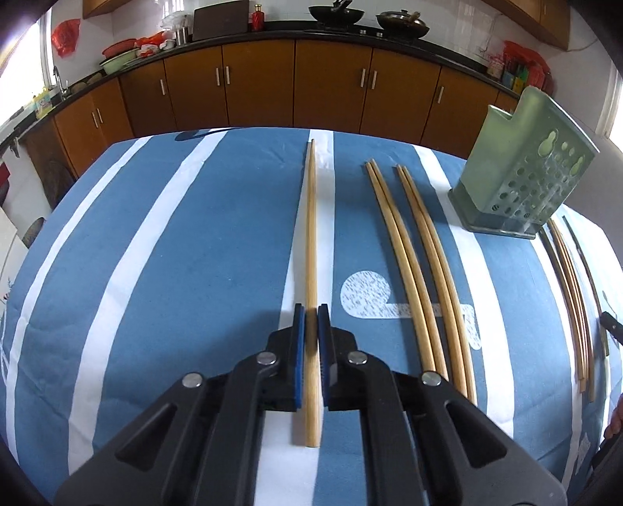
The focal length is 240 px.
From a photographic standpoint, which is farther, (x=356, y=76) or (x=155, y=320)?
(x=356, y=76)

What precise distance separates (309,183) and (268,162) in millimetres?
53

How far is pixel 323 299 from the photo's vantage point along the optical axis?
0.14m

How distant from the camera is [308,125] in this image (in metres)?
1.19

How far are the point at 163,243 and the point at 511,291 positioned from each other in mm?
277

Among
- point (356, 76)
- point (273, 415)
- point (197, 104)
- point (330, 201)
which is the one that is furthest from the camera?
point (197, 104)

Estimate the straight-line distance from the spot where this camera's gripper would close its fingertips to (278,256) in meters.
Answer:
0.04

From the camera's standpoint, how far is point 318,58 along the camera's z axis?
2.863 feet

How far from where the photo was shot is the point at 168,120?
3.674 ft

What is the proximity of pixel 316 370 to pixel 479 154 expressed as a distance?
20.8 centimetres

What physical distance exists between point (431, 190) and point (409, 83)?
1146mm

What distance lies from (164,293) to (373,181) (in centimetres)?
18.8

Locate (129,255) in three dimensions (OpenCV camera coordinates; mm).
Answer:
(-137, 1, 143)

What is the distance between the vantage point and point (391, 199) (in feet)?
0.62

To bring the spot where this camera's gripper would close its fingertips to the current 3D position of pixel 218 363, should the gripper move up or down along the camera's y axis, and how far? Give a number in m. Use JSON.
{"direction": "down", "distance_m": 0.022}

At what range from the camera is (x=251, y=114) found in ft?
3.73

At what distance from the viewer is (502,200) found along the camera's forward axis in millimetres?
152

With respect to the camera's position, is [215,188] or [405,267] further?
[215,188]

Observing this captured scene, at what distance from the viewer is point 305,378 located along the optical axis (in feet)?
0.35

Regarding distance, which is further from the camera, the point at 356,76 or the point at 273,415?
the point at 356,76

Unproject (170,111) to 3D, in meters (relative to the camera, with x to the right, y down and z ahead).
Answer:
(-0.851, -0.865, 1.072)

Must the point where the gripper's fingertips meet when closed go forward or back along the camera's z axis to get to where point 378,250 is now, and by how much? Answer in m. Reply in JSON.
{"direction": "forward", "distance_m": 0.030}

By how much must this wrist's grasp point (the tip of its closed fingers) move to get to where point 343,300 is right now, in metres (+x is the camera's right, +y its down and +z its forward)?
(0.019, -0.008, 0.006)

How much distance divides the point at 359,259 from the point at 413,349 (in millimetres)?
67

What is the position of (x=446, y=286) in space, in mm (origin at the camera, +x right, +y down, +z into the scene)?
(90, 22, 140)

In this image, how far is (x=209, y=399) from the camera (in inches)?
2.34

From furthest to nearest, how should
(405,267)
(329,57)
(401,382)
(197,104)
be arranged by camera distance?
(197,104) > (329,57) > (405,267) > (401,382)
